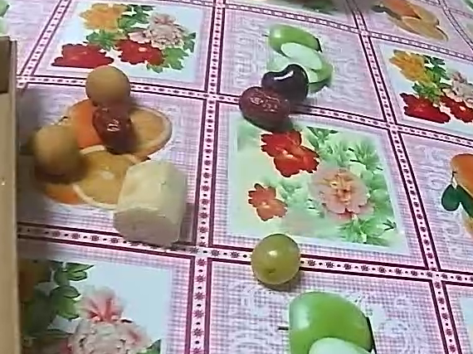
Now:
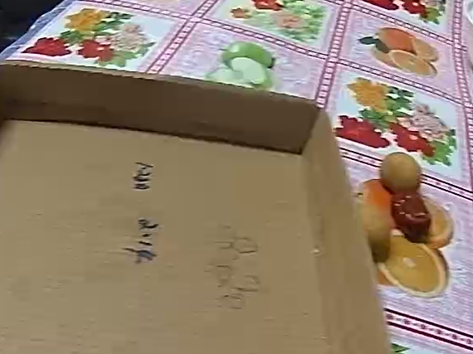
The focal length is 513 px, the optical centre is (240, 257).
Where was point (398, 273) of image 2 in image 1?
[93, 189]
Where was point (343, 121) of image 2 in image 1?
[65, 49]
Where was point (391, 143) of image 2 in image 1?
[114, 60]
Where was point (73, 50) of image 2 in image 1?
out of view
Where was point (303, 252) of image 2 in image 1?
out of view
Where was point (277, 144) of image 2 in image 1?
out of view
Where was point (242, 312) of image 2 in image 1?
out of view
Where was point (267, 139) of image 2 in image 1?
out of view
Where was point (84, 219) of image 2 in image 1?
out of view
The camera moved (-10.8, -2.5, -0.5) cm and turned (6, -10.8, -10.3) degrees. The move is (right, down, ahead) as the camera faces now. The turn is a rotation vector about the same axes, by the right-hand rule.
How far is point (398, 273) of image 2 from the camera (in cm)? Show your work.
In image 1: (93, 189)
Lens distortion: too large to triangulate
Depth by eye ≈ 27.0 cm
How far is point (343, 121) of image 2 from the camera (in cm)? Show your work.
In image 1: (65, 49)
Lens distortion: too large to triangulate
Depth by eye ≈ 35.3 cm
